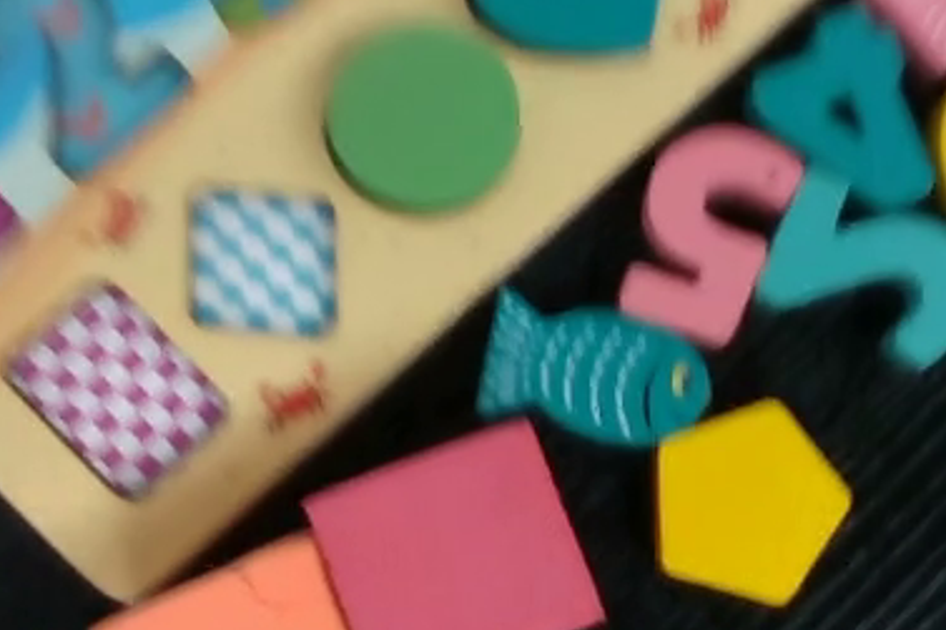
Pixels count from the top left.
If a printer prints this photo starting from its top edge, which of the teal fish or the yellow pentagon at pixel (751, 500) gets printed first?

the teal fish

Plotting raw top-origin pixel (x, y) centers on a standard y-up chart, which point sits nearer the chart's bottom, the teal fish or the yellow pentagon?

the teal fish

Bucketing x into two bins where bin 0 is the right half, which does the yellow pentagon fall in, column 1 or column 0?

column 0

